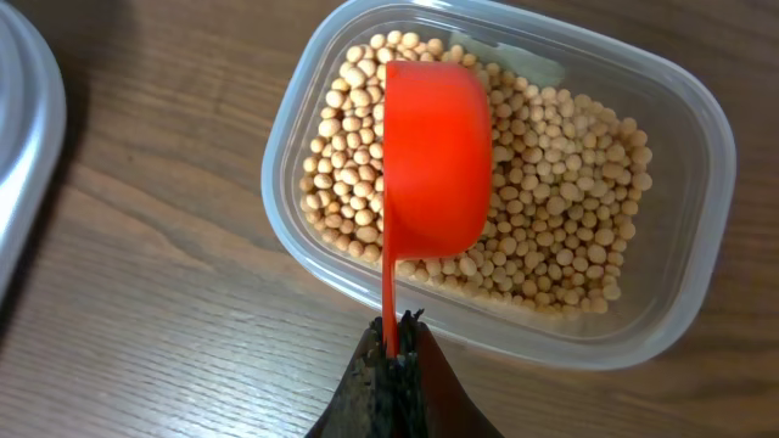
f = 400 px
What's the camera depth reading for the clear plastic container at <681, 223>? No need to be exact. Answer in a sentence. Looking through the camera, the clear plastic container at <681, 223> is about 6 inches away.
